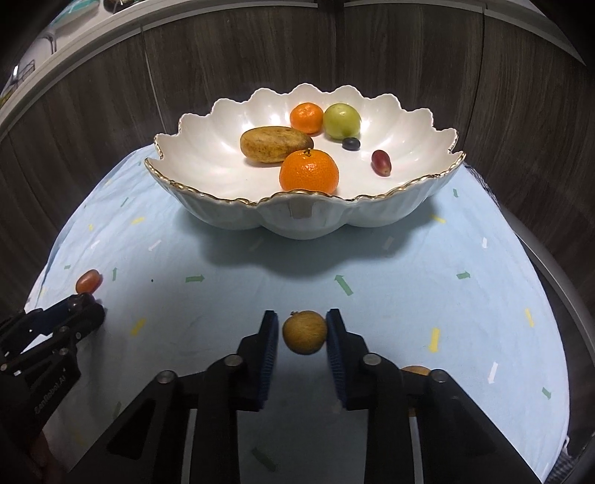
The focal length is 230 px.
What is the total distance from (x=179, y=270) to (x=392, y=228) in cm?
16.8

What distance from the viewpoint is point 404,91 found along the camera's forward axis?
1.089ft

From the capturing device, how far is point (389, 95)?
22.6cm

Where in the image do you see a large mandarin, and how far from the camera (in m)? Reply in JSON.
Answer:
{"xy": [309, 172], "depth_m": 0.163}

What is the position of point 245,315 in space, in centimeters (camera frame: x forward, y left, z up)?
(13.3, 3.3, -3.6)

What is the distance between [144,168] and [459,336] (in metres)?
0.419

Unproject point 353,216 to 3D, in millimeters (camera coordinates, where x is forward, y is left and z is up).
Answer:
(116, -27, 20)

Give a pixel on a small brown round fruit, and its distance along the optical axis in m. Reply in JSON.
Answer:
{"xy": [305, 332], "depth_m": 0.107}

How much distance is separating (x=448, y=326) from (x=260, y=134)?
0.748ft

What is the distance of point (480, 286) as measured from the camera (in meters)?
0.129

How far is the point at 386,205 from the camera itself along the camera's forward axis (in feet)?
0.353

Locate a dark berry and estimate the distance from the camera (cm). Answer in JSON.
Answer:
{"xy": [350, 144], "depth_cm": 23.9}

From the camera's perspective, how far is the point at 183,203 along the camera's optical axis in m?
0.121

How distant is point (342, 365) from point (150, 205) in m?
0.246

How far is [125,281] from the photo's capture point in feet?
0.492

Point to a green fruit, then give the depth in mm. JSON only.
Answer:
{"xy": [341, 121], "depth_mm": 234}

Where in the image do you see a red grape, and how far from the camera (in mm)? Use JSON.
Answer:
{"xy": [381, 162], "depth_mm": 202}

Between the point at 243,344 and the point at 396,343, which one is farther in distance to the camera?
the point at 396,343

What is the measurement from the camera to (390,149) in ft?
0.755

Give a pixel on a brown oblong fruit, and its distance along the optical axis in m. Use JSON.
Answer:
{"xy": [275, 144], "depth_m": 0.204}

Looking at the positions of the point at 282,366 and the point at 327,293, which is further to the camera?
the point at 327,293

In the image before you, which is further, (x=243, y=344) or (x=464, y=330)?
(x=464, y=330)

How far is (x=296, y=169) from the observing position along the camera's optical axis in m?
0.165
